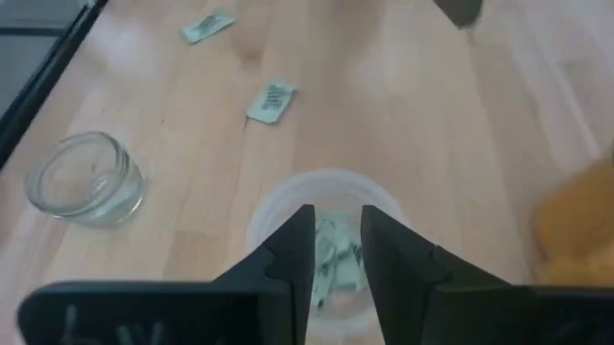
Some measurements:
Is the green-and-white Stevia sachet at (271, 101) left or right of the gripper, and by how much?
Estimate: 4.7 cm left.

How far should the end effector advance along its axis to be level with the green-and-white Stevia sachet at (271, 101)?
The green-and-white Stevia sachet at (271, 101): 22.8 cm.

